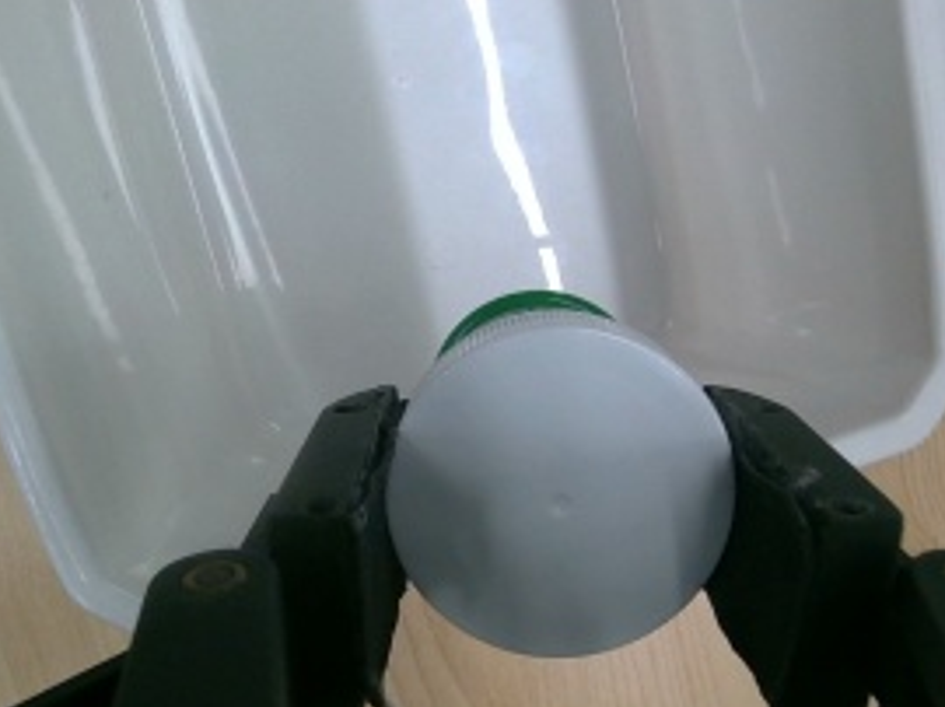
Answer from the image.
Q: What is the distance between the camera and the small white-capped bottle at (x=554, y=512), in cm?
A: 8.7 cm.
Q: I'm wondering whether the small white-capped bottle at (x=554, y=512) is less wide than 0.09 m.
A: Yes.
